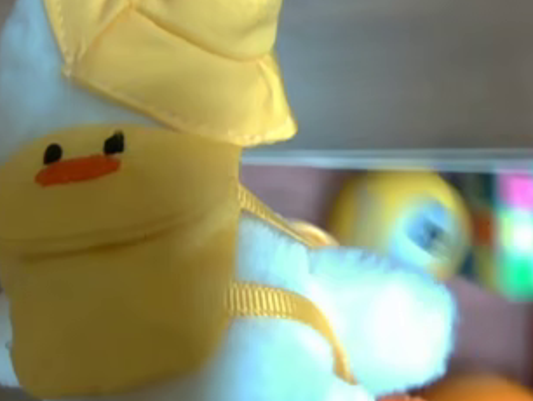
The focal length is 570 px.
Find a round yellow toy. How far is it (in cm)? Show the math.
Location: (399, 213)
Edges: (341, 191), (469, 237)
Span in pixels = √((469 − 341)² + (237 − 191)²) = 136 px
Actual span ≈ 6.0 cm
Depth = focal length × actual span ÷ span in pixels = 570 × 6.0 ÷ 136 = 25.1 cm
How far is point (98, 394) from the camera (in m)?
0.081
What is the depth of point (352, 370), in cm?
9.0
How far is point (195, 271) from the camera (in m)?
0.081
